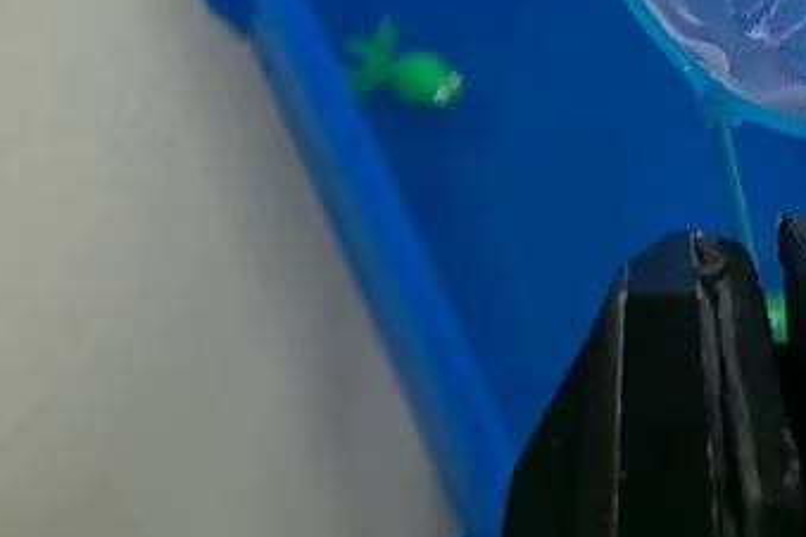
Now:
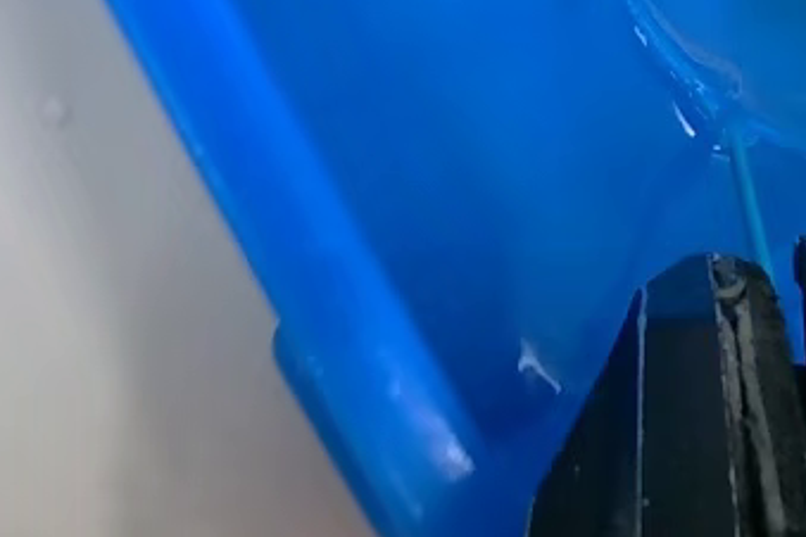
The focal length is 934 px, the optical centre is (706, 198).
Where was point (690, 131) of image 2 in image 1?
hidden
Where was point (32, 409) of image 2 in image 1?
out of view
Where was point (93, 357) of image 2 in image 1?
out of view
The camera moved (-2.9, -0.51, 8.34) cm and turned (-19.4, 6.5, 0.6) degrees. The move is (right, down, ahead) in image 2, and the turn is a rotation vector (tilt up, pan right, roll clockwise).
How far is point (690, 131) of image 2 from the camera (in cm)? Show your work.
Match in image 1: hidden, so can't triangulate
Depth by eye ≈ 17.5 cm
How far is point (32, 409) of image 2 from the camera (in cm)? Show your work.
Match in image 1: out of view, so can't triangulate
Depth by eye ≈ 13.3 cm
